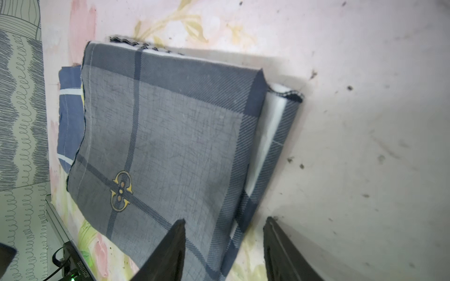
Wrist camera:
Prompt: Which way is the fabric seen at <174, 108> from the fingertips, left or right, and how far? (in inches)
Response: 1.4 in to the left, more or less.

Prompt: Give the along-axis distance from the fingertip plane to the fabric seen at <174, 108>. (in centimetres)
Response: Approx. 4.9 cm.

